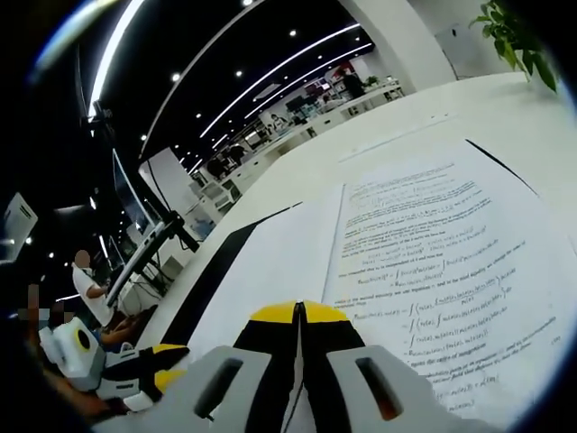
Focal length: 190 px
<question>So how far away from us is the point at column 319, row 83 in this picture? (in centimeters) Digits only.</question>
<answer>391.7</answer>
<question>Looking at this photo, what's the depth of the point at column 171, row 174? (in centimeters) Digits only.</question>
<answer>394.1</answer>
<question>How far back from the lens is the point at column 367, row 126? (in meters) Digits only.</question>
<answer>0.507</answer>
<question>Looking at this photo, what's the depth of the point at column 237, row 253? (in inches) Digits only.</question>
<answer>12.3</answer>
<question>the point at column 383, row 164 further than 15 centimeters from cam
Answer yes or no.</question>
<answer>yes</answer>
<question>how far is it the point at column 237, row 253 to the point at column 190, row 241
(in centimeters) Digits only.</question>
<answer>37.5</answer>
